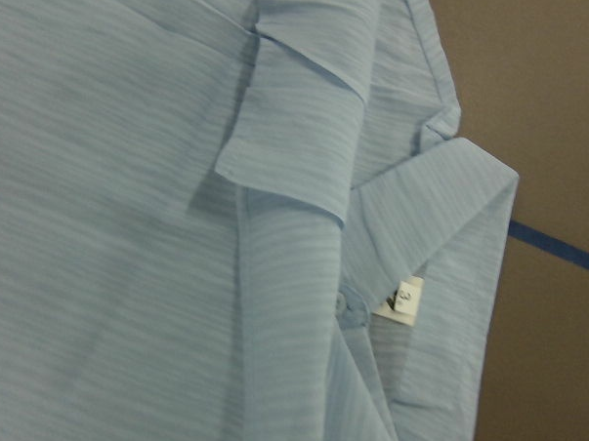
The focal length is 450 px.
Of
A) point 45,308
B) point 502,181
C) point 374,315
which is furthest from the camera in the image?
point 502,181

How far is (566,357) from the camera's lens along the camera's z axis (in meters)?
0.234

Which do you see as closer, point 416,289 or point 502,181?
point 416,289

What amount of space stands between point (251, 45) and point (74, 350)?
0.179 meters

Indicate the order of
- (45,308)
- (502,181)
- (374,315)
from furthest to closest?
(502,181) > (374,315) > (45,308)

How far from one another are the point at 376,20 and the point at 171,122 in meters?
0.137

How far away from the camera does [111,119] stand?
0.746 feet

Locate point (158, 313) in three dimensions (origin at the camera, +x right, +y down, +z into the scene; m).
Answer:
(-0.062, 0.043, 0.207)

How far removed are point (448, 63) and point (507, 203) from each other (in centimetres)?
9.3

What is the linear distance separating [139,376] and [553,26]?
0.324 m

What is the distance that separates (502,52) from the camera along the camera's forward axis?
28.3 cm

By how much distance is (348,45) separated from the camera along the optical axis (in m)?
0.254

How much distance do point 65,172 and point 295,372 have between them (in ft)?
0.469

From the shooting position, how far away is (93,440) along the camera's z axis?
18.9 centimetres

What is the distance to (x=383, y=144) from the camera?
0.248m

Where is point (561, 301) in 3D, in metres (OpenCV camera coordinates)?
(0.145, 0.044, 0.242)

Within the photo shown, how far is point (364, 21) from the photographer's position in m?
0.265

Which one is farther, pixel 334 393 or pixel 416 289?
pixel 416 289

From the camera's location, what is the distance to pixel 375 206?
236 millimetres

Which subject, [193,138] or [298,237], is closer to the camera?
[298,237]

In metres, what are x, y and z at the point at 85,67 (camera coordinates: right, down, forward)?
(-0.107, -0.078, 0.232)

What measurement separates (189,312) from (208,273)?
0.78 inches

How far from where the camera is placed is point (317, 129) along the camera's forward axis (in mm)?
229
